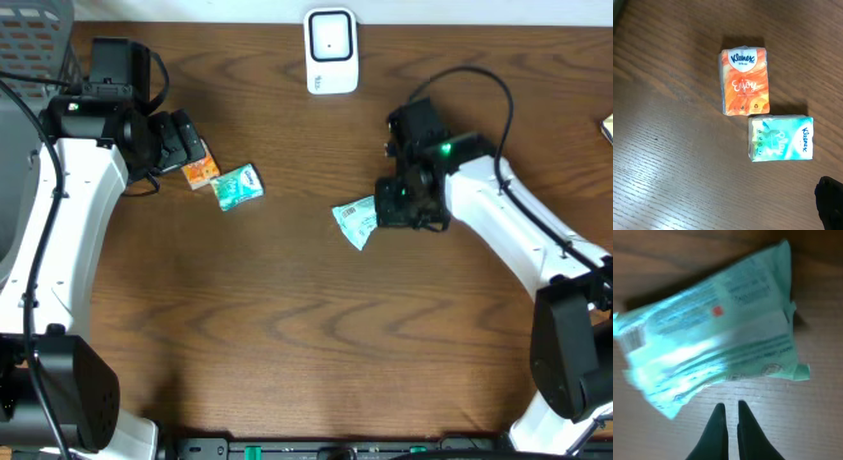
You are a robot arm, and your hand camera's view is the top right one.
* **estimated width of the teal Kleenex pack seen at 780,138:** 52 mm
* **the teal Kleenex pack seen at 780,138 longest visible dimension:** 75 mm
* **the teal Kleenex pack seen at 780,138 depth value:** 237 mm
